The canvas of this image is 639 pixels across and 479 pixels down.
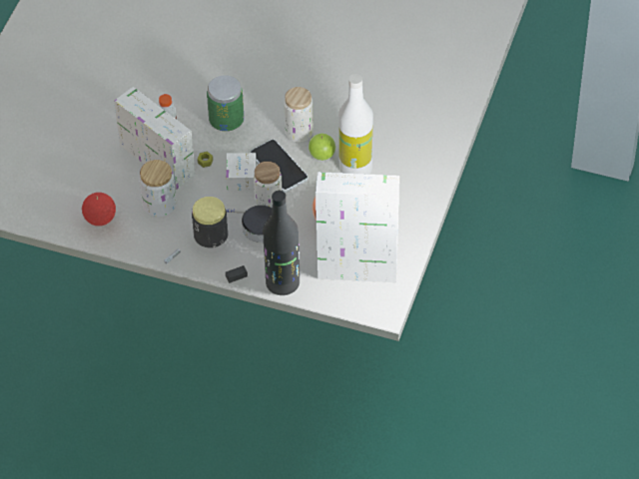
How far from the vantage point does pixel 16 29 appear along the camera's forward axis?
530.7 centimetres

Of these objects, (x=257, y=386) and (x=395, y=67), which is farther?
(x=257, y=386)

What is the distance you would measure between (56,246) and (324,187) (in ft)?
2.26

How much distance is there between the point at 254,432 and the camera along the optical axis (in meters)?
5.65

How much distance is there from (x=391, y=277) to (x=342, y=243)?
0.16 meters

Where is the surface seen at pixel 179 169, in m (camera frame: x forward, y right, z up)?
(4.947, -0.317, 0.159)

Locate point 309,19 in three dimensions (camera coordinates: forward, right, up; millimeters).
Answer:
(5314, -25, 534)

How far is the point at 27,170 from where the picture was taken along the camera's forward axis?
503.3 cm

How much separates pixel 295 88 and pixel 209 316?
1.06 meters

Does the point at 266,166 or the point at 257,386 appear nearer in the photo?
the point at 266,166

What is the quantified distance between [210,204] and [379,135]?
48.3cm

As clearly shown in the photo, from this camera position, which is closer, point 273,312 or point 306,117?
point 306,117

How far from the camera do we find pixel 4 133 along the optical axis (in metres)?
5.10

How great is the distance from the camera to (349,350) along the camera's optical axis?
19.054ft

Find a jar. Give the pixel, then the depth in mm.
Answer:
(225, 103), 5019 mm

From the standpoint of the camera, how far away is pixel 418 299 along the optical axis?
590.7 cm

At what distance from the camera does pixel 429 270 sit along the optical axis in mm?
5967

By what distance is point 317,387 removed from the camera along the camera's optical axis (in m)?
5.74
